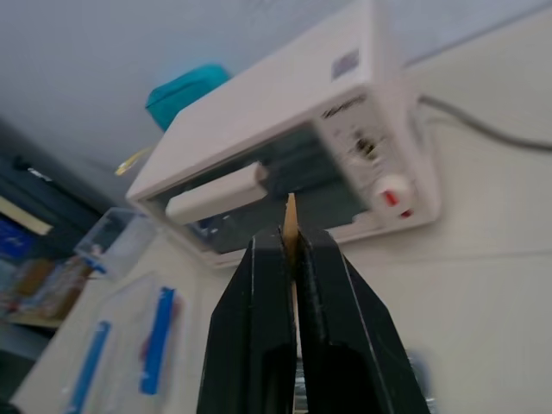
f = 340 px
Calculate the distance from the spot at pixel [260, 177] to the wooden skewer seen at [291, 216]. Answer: 23.8cm
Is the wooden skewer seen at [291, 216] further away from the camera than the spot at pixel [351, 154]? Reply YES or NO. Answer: NO
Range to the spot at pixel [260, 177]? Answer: 32.7cm
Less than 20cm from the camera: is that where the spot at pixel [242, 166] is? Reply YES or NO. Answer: NO
